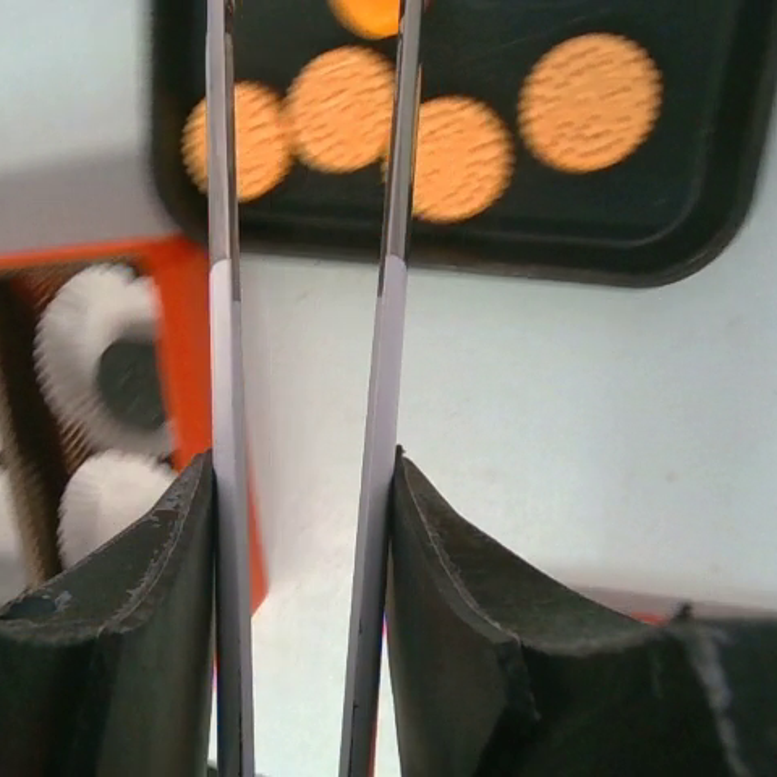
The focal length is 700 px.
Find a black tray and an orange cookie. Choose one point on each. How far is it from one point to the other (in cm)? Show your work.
Black tray: at (628, 225), depth: about 27.5 cm
Orange cookie: at (591, 89), depth: about 25.9 cm
Difference across the image: about 5.2 cm
Depth difference = 27.5 - 25.9 = 1.6 cm
Distance = sqrt(difference across the image^2 + depth difference^2) = sqrt(5.2^2 + 1.6^2) = 5.4 cm
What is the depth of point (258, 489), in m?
0.36
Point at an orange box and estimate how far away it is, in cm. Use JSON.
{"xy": [172, 259], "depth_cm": 28.9}
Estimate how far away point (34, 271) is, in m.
0.32
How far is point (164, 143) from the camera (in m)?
0.30
